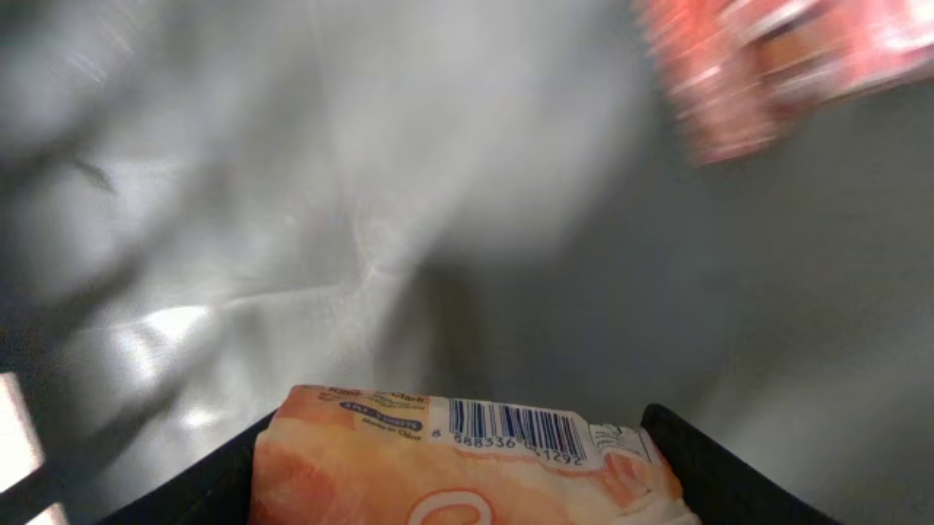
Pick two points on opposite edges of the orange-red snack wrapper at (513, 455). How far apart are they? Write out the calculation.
Physical size ~ 6.2 cm
Edges: (256, 455), (660, 455)
Size in pixels = 660 - 256 = 404 px
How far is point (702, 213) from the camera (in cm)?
11.3
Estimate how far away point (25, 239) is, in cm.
10.5
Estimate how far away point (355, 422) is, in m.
0.07
